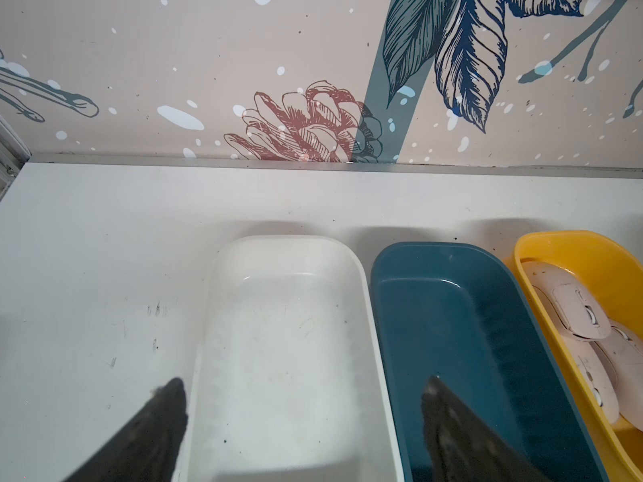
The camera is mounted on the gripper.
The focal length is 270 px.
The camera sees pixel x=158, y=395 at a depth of 3.1 in.
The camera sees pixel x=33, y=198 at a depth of 13.5 in.
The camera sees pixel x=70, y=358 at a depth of 10.3 in.
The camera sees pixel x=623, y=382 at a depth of 12.6 in.
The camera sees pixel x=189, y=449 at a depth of 7.5 in.
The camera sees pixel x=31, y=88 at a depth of 13.1 in.
